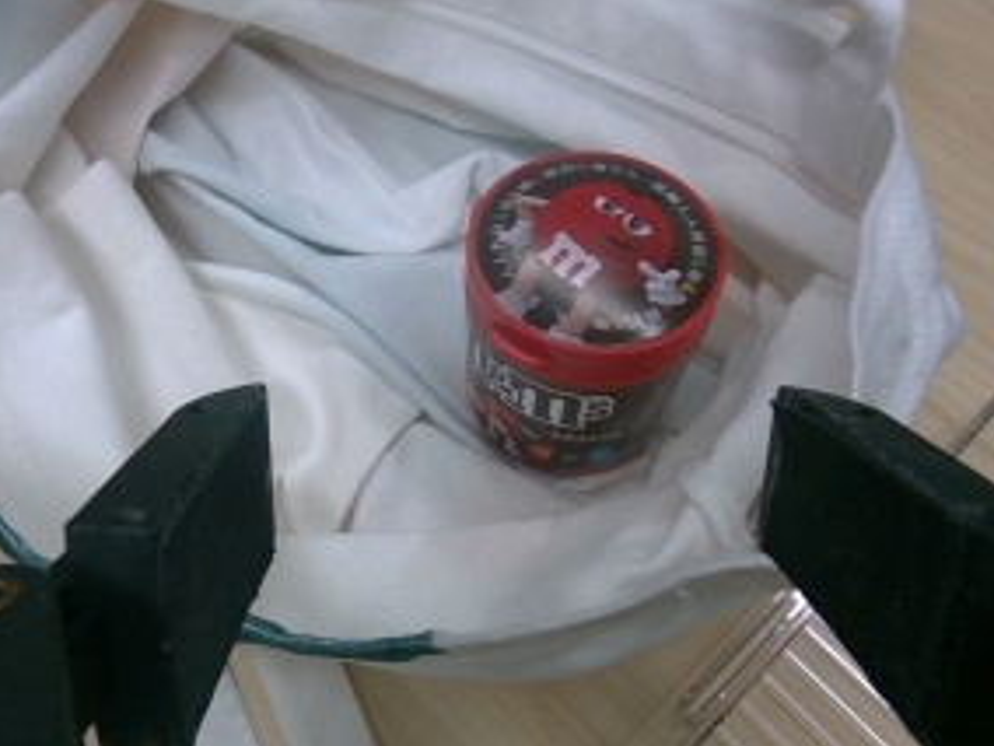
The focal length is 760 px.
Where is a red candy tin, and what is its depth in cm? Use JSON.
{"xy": [596, 250], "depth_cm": 18.2}
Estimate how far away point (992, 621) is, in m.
0.07
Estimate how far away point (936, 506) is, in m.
0.07
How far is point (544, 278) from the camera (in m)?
0.18
